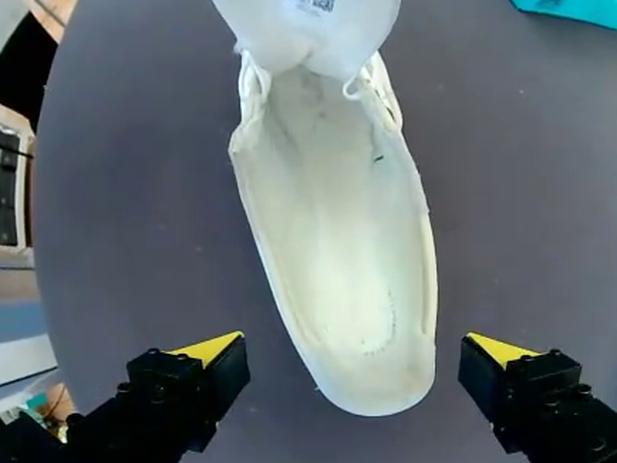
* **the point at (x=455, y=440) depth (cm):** 18.8
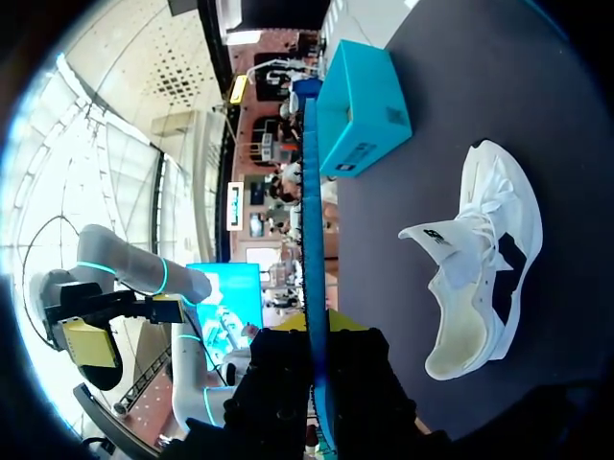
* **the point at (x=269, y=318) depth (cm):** 450.8
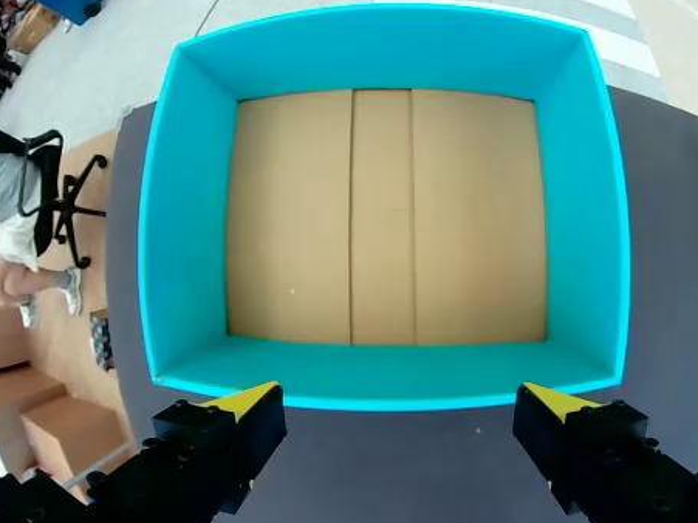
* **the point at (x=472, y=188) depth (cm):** 31.6
